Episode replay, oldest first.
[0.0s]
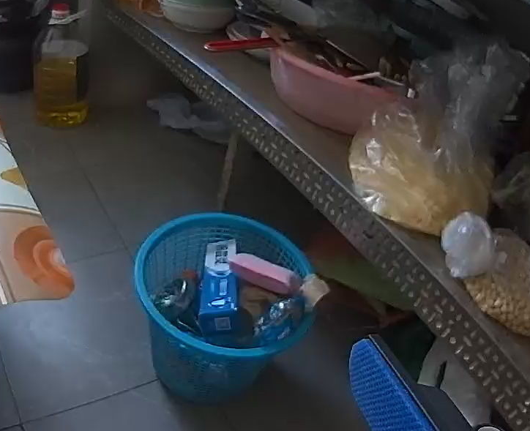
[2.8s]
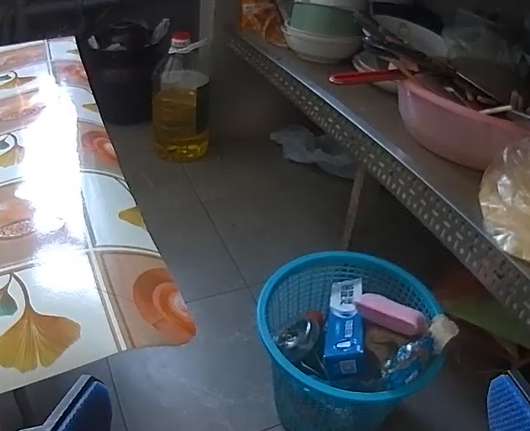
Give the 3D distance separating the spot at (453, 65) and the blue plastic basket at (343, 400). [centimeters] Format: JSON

{"estimate_cm": 51.8}

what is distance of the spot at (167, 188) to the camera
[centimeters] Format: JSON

{"estimate_cm": 120.2}

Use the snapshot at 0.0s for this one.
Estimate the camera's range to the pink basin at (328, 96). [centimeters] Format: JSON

{"estimate_cm": 62.4}

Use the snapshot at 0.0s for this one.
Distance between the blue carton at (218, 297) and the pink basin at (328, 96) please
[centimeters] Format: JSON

{"estimate_cm": 31.8}

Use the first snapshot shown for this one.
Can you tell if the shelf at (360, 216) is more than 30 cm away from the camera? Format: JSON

{"estimate": true}

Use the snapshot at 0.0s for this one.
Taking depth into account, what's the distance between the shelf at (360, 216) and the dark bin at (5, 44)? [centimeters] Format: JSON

{"estimate_cm": 120.5}

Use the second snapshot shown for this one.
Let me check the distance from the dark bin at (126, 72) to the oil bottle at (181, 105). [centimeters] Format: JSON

{"estimate_cm": 26.4}

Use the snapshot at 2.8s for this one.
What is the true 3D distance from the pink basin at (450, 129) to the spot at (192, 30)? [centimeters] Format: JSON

{"estimate_cm": 105.2}

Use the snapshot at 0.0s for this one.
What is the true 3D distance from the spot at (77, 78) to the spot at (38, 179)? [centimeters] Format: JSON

{"estimate_cm": 33.4}

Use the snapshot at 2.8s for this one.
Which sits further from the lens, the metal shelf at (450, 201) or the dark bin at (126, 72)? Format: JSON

{"estimate": "dark bin"}

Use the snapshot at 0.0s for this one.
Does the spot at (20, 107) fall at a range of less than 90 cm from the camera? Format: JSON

{"estimate": false}

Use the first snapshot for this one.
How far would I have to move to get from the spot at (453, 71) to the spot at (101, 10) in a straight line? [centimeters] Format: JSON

{"estimate_cm": 94.7}

